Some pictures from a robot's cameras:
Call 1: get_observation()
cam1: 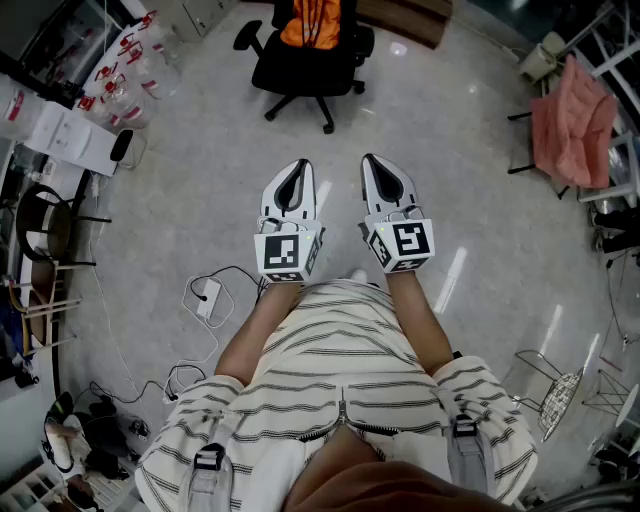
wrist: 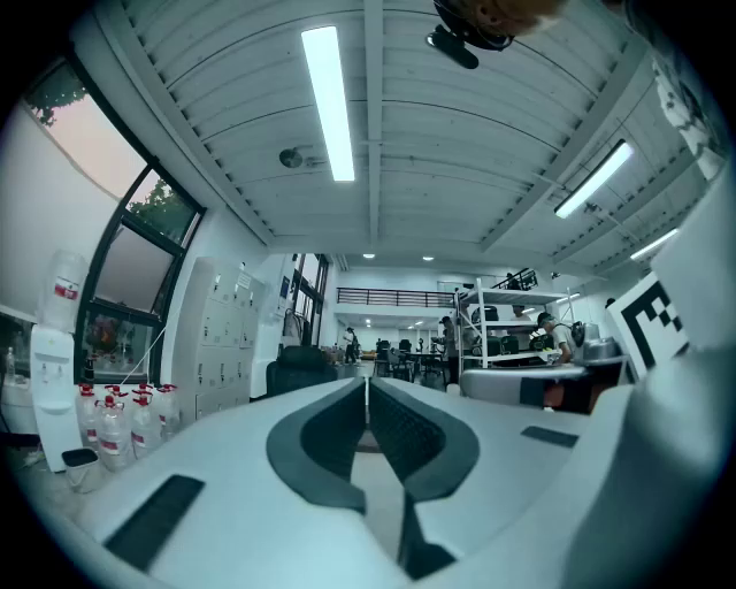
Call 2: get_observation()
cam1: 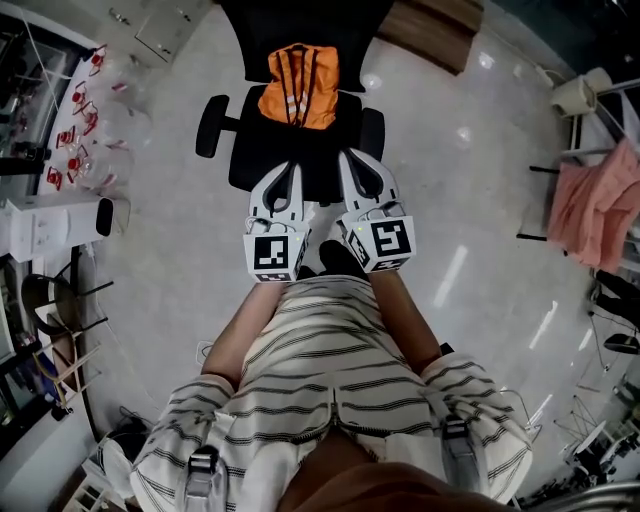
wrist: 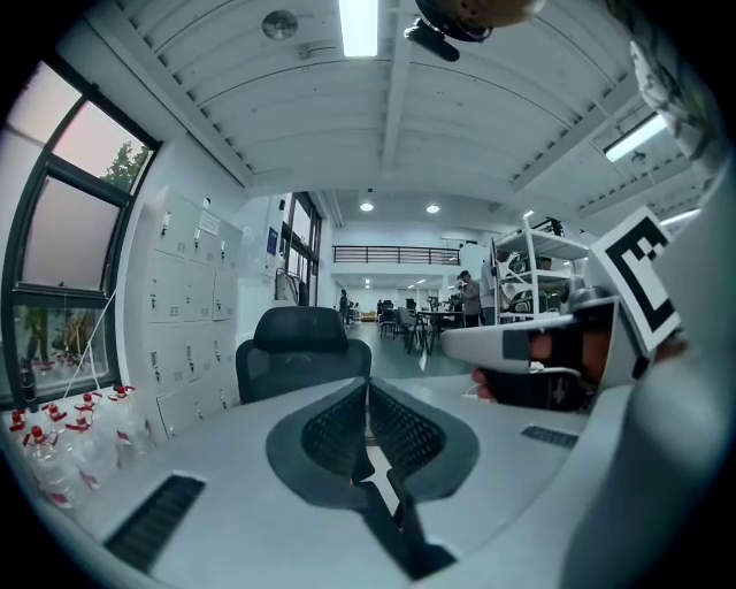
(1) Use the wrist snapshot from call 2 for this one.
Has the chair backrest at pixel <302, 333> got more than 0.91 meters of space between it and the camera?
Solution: no
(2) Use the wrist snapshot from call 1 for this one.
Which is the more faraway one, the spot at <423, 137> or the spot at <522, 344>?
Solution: the spot at <522, 344>
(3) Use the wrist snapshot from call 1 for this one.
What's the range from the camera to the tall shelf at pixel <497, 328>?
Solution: roughly 2.01 meters
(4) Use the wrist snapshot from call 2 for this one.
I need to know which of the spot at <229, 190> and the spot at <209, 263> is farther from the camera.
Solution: the spot at <229, 190>
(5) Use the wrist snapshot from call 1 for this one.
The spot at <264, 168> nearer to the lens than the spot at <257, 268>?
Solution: yes
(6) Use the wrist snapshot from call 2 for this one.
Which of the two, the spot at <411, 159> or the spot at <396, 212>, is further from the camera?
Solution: the spot at <396, 212>
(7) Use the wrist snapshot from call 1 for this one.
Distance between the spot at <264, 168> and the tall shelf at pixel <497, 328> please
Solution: roughly 3.49 meters
